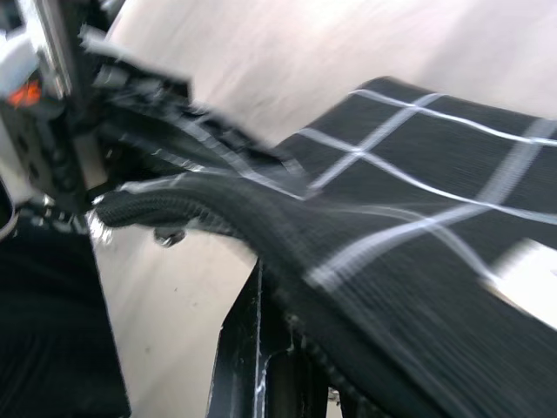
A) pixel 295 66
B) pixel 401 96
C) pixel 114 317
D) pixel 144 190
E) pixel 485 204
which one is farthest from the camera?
pixel 114 317

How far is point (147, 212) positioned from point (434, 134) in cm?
11.2

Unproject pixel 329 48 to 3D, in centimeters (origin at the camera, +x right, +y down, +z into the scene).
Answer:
(3.1, -9.0, 19.1)

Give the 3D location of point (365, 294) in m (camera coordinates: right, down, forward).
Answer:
(0.017, 0.016, 0.063)

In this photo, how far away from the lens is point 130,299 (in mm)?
267

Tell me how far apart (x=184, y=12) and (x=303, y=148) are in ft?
0.807

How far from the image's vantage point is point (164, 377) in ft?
0.716

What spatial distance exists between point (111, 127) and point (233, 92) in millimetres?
148

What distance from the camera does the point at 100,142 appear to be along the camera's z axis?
0.106 meters

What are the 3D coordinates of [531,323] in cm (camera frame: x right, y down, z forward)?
(4.9, 2.2, 6.5)

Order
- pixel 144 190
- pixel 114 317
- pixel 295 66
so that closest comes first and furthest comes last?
pixel 144 190 → pixel 295 66 → pixel 114 317

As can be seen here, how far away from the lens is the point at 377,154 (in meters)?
0.140

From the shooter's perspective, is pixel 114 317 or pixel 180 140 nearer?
pixel 180 140

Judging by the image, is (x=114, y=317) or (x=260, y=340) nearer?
(x=260, y=340)

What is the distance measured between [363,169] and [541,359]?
0.089 m

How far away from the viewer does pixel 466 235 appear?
0.093 metres

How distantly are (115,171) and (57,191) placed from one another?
18 mm

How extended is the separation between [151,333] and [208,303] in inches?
2.54

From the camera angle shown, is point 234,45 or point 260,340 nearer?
point 260,340

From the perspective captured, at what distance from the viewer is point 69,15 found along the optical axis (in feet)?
0.329

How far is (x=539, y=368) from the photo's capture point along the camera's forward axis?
59 mm

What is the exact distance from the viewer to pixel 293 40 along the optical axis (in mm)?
212

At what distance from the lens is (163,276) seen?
0.244 m
